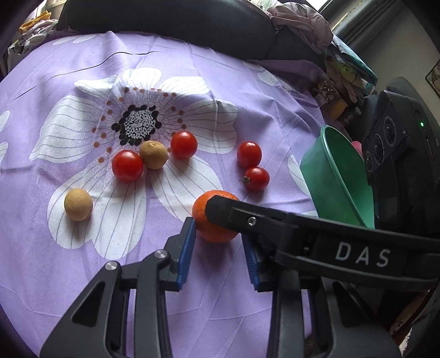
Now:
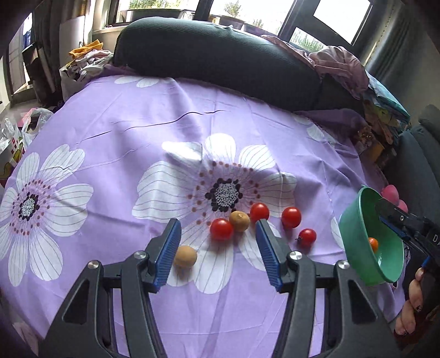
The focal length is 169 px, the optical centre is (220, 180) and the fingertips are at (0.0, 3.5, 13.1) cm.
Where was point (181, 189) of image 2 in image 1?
[86, 123]
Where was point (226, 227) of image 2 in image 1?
[133, 162]
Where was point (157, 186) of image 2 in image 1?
[56, 120]
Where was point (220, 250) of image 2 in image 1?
[128, 195]
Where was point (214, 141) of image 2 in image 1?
[136, 72]
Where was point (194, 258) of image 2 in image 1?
[87, 206]
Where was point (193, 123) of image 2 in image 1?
[117, 60]
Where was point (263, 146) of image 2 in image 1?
[197, 77]
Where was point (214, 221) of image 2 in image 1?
[118, 154]
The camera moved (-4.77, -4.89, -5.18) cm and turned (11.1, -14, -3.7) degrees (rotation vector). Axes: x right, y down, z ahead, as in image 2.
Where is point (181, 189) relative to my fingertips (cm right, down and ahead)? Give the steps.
Same point in image 1: (86, 123)
Lens distortion: too large to triangulate
Estimated depth ≈ 21.0 cm
Right of the camera = (x - centre x) · depth / focal length = (181 - 220) · 21.0 / 169 = -4.8 cm
Down from the camera = (y - centre y) · depth / focal length = (189 - 180) · 21.0 / 169 = 1.1 cm
From the fingertips = (right, down, depth) - fingertips = (-4.8, 1.1, 21.0) - (0.0, 3.5, 13.1) = (-4.8, -2.4, 7.9) cm
Between the fingers? no
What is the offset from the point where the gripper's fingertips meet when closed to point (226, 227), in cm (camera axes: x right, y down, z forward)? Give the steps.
Same point in image 1: (133, 162)
Lens distortion: too large to triangulate
Estimated depth ≈ 19.0 cm
Right of the camera ≈ 0.7 cm
Down from the camera ≈ 5.5 cm
From the fingertips = (right, down, depth) - fingertips = (0.7, 5.5, 19.0) - (0.0, 3.5, 13.1) = (0.7, 2.0, 5.9) cm
Between the fingers? no
